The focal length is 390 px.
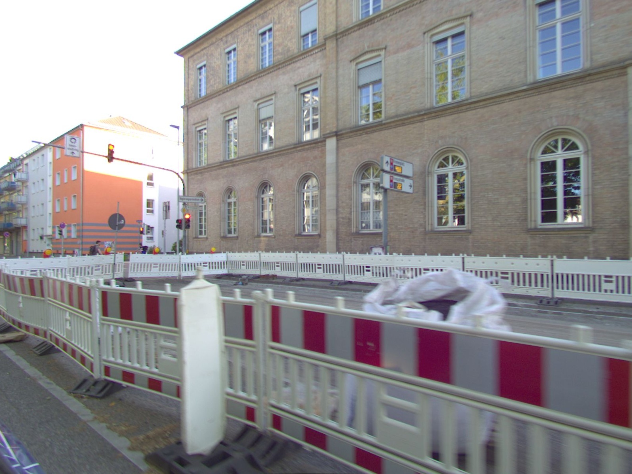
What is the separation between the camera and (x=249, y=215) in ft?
68.8

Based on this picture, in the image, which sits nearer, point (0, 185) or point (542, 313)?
point (542, 313)

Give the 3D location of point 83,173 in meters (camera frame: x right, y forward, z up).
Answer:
(-21.64, 36.35, 5.74)

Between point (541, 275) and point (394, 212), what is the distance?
597 centimetres

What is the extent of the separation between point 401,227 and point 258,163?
9187mm

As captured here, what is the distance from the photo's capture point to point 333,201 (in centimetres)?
1667

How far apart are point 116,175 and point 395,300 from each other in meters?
35.5

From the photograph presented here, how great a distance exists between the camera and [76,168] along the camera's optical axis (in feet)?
123

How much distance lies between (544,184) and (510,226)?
151 cm

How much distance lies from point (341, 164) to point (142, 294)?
9055 millimetres

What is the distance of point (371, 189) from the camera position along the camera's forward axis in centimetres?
1852

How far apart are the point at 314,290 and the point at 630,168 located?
945cm

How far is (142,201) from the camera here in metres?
40.1

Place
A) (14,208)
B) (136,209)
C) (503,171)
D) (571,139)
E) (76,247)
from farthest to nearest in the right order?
(14,208) > (136,209) > (76,247) > (503,171) > (571,139)

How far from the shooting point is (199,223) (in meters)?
24.7

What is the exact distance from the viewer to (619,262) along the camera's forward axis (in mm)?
8711

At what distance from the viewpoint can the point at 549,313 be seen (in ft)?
29.2

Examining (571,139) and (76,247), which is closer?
(571,139)

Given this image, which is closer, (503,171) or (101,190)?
(503,171)

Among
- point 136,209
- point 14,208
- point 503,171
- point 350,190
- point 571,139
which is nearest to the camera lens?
point 571,139

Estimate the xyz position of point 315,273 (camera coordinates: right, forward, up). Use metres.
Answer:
(-0.03, 14.70, -1.33)

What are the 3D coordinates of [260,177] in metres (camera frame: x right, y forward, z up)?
(-2.86, 20.39, 2.99)

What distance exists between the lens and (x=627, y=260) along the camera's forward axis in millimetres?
10277
